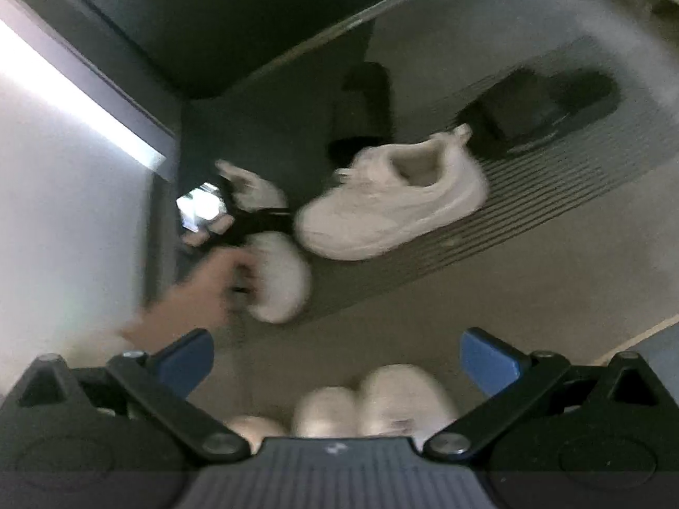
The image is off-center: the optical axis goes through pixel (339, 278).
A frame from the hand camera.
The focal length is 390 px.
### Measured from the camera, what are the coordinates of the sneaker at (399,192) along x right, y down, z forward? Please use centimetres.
[7.6, -6.6, 49.0]

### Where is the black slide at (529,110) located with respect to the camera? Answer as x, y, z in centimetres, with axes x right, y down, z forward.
[27.4, -19.3, 49.0]

